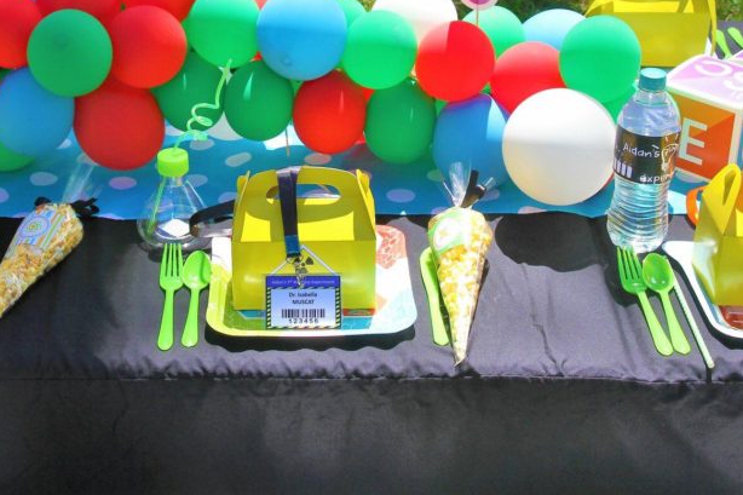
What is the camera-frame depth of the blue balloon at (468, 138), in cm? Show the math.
Opposite edges: (481, 94), (481, 181)
Actual size parallel to the image plane ≈ 19.1 cm
Size in the image = 181 - 94 = 87 px
Focal length ≈ 1080 px
Depth = focal length · actual size / size in the image = 1080 · 19.1 / 87 = 237.1 cm
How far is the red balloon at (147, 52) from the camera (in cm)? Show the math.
Opposite edges: (147, 5), (146, 89)
Actual size parallel to the image plane ≈ 18.3 cm
Size in the image = √((147 - 146)² + (89 - 5)²) = 84 px
Depth = focal length · actual size / size in the image = 1080 · 18.3 / 84 = 235.3 cm
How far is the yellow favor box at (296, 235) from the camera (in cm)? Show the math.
Opposite edges: (343, 169), (343, 314)
Actual size parallel to the image plane ≈ 26.7 cm
Size in the image = 314 - 169 = 145 px
Depth = focal length · actual size / size in the image = 1080 · 26.7 / 145 = 198.9 cm
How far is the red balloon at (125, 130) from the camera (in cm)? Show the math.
Opposite edges: (73, 124), (165, 124)
Actual size parallel to the image plane ≈ 20.5 cm
Size in the image = 165 - 73 = 92 px
Depth = focal length · actual size / size in the image = 1080 · 20.5 / 92 = 240.7 cm
